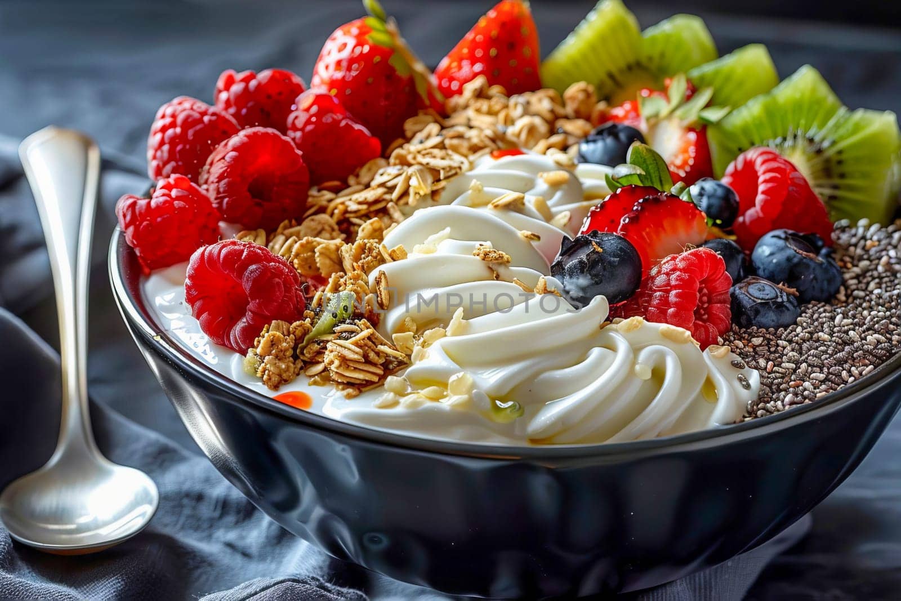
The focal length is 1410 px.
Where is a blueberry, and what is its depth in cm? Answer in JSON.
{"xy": [597, 267], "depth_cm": 25.8}
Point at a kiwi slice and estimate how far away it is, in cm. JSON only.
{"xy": [737, 76], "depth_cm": 35.9}
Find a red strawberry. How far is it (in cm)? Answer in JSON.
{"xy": [649, 222], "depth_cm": 27.3}
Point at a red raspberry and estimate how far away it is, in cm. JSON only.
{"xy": [241, 291], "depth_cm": 26.4}
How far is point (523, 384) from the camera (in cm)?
24.7
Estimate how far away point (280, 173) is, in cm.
29.4
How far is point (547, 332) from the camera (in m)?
0.25
